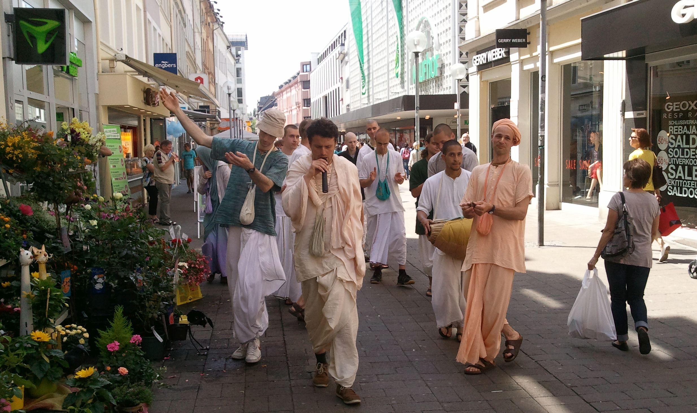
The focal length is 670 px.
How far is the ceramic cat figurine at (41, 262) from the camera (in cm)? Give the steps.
Endpoints: (34, 247), (44, 279)
Physical span: about 21.7 cm
Span in the image = sqrt((44 - 34)^2 + (279 - 247)^2) = 34 px
Depth = focal length * physical span / span in the image = 670 * 21.7 / 34 = 427.6 cm
